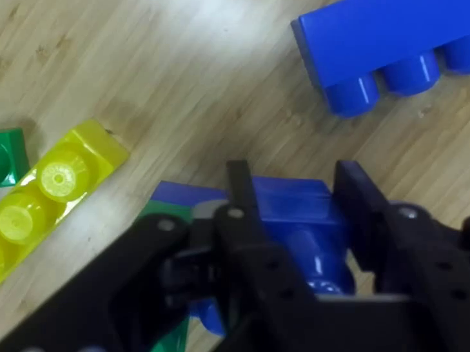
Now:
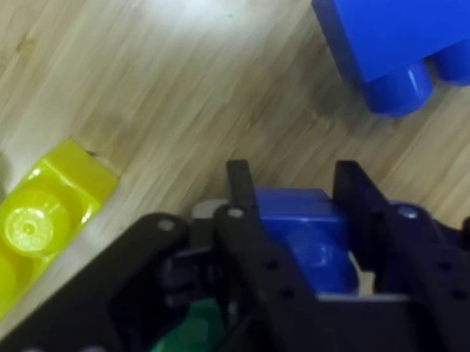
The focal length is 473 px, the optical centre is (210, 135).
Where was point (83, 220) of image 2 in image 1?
[99, 180]
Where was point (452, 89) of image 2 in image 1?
[400, 99]
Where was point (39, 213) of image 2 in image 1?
[67, 168]
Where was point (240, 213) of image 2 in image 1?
on the gripper
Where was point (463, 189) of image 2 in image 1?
[407, 182]
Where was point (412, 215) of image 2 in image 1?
on the gripper
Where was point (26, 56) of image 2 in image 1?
[64, 51]
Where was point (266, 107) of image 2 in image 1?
[250, 104]
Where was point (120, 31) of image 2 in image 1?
[138, 37]
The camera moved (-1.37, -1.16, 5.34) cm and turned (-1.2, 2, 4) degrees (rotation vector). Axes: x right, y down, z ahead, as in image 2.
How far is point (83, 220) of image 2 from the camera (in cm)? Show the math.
Match in image 1: (99, 180)
Lens distortion: small
Without the rotation = (99, 180) rotated by (1.2, -2, -4) degrees = (85, 179)
Parallax in y = 179 − 220 = -41 px
Pixels from centre = 179 − 135 = 44 px
Depth = (focal length × move down − pixels from centre × move ahead) ÷ parallax = (473 × (-1.16) − 44 × 5.34) ÷ (-41) = (-548.68 − 234.96) ÷ (-41) = -783.64 ÷ (-41) = 19.1 cm
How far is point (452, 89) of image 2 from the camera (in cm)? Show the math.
Match in image 1: (400, 99)
Lens distortion: small
Without the rotation = (400, 99) rotated by (1.2, -2, -4) degrees = (378, 77)
Parallax in x = 378 − 452 = -74 px
Pixels from centre = 378 − 210 = 168 px
Depth = (focal length × move right − pixels from centre × move ahead) ÷ parallax = (473 × (-1.37) − 168 × 5.34) ÷ (-74) = (-648.01 − 897.12) ÷ (-74) = -1545.13 ÷ (-74) = 20.9 cm
